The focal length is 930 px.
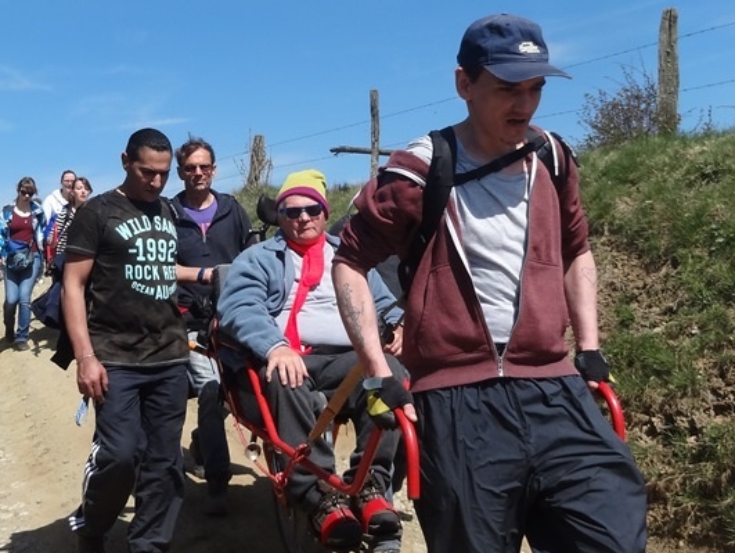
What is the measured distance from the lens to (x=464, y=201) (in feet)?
9.24

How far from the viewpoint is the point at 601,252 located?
7586mm

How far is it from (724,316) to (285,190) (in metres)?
2.93

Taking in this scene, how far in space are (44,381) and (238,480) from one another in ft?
12.7

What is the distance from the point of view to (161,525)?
4.68 metres

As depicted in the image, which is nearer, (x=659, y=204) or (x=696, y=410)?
(x=696, y=410)

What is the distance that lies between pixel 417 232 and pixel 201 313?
11.1 feet

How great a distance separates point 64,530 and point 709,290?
4.34 metres

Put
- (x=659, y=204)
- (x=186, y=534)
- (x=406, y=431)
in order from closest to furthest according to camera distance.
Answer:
(x=406, y=431), (x=186, y=534), (x=659, y=204)

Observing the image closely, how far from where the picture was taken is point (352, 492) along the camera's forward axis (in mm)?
3837

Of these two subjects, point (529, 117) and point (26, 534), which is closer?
point (529, 117)

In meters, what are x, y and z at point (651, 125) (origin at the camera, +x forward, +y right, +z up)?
(10.92, 3.29, 1.76)

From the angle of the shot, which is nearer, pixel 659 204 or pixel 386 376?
pixel 386 376

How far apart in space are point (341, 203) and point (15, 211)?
5.86 metres

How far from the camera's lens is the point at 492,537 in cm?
274

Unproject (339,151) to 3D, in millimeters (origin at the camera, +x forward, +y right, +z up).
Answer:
(16670, -504, 2249)

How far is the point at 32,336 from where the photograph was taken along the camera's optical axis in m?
11.9

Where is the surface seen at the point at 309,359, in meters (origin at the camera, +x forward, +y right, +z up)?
(4.64, -0.29, -0.41)

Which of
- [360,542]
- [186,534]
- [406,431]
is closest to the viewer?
[406,431]

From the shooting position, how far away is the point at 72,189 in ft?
34.8

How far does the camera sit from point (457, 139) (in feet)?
9.49

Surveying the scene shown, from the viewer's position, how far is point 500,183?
286 centimetres

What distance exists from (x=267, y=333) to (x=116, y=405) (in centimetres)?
83
